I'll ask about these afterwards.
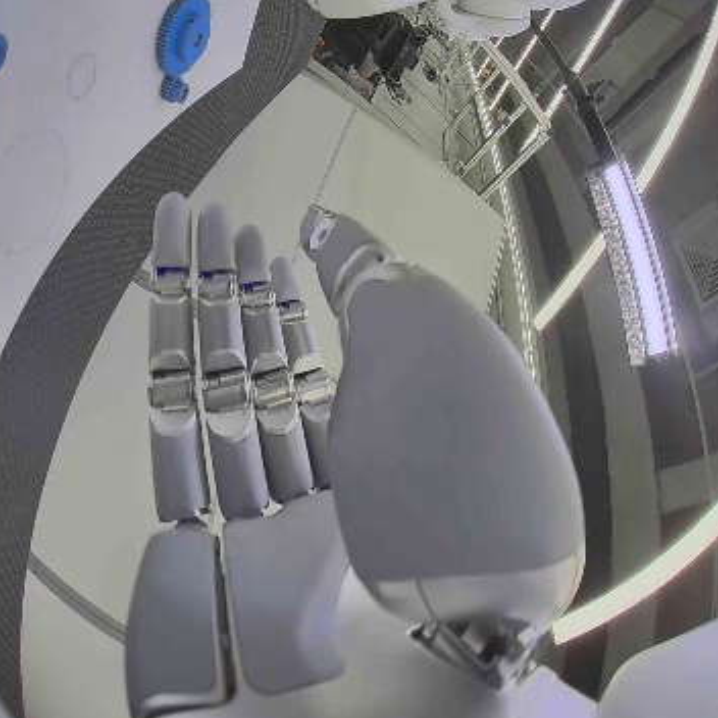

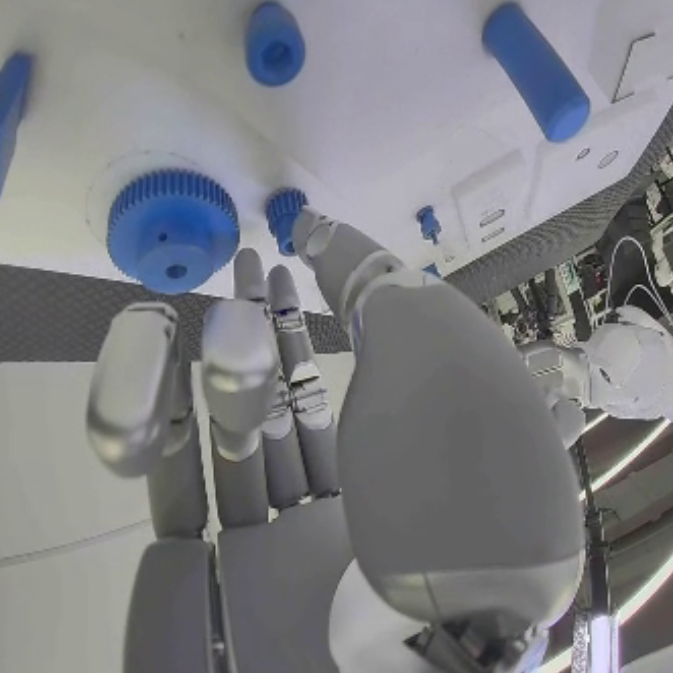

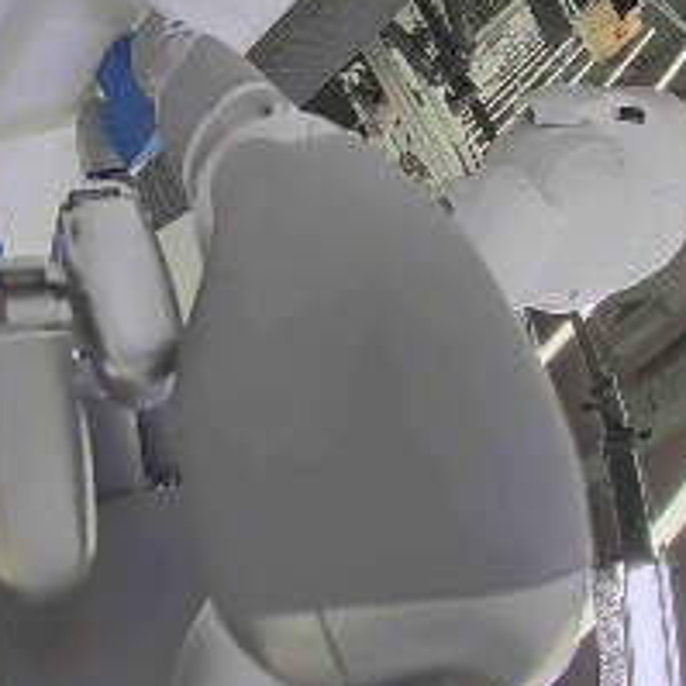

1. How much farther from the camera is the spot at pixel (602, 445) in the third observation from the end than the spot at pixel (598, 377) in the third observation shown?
0.95 m.
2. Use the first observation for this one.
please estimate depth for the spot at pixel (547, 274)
Approximately 2.22 m.
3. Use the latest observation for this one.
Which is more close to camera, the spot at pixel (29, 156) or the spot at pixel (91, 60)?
The spot at pixel (91, 60).
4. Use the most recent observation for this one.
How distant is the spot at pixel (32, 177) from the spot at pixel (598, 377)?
Approximately 0.76 m.
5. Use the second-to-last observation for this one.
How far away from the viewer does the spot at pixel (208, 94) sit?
Approximately 0.07 m.
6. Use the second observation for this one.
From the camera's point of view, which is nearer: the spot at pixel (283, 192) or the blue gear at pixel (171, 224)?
The blue gear at pixel (171, 224).
